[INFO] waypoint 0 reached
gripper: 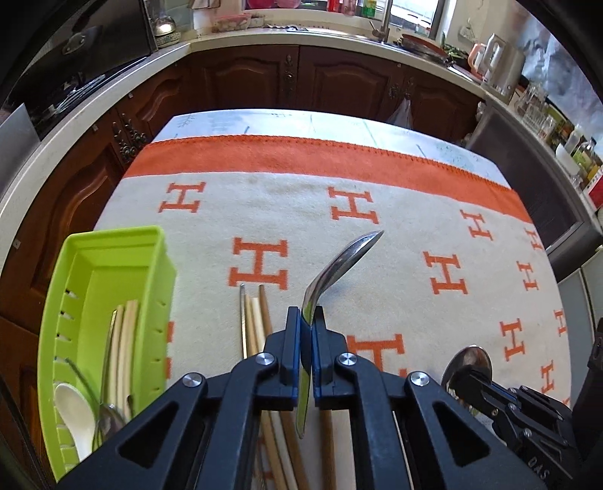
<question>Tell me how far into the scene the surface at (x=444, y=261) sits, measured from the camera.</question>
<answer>Roughly 7.9 in</answer>
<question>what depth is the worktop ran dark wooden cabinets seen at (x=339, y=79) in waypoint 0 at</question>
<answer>Roughly 23.7 in</answer>
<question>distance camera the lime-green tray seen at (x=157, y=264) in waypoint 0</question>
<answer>Roughly 5.2 in</answer>
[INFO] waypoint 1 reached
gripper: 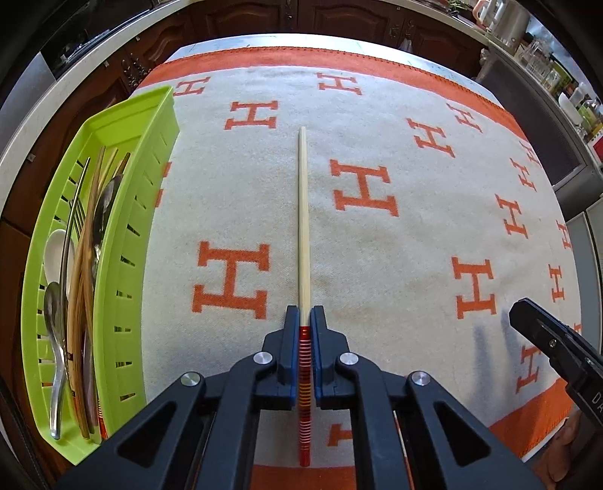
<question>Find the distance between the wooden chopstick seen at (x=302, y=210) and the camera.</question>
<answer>Roughly 5.9 in</answer>
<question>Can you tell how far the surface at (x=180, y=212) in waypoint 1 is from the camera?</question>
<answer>Roughly 5.8 in</answer>
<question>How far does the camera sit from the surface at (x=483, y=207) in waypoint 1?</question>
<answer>Roughly 6.4 in</answer>
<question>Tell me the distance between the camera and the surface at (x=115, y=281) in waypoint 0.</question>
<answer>Roughly 6.3 in</answer>
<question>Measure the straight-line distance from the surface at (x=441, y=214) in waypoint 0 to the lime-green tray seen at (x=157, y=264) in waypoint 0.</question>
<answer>Roughly 11.2 in</answer>
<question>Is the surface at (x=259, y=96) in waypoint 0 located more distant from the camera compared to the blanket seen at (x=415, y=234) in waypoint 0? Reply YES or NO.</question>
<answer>YES</answer>
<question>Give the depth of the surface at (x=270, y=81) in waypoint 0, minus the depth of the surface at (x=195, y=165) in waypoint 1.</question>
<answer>17.3 in</answer>
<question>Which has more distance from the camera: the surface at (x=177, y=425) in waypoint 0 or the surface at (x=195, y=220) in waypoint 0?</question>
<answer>The surface at (x=195, y=220) in waypoint 0</answer>
